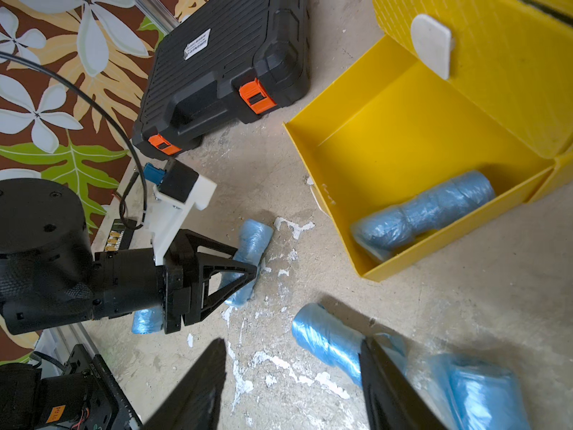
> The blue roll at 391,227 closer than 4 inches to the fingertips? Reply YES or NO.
NO.
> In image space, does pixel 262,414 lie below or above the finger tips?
Below.
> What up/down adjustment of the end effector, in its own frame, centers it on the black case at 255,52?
4.9 inches up.
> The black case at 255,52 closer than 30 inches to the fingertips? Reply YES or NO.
YES.
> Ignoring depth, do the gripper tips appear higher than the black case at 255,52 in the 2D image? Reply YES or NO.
NO.
